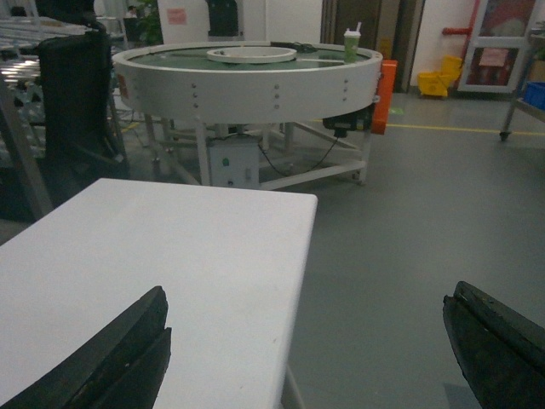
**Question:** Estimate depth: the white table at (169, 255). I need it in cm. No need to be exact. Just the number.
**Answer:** 54

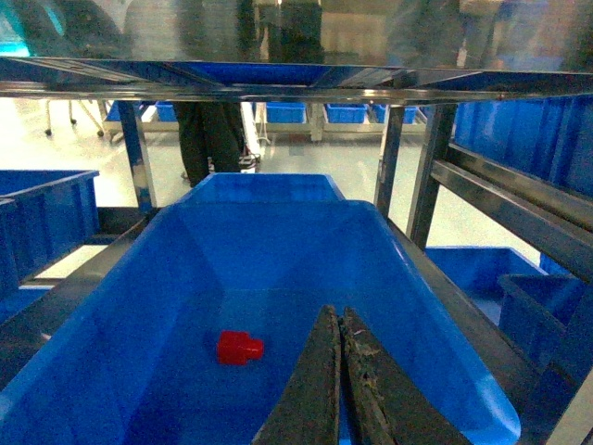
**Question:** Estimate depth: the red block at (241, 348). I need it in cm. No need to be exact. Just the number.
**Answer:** 48

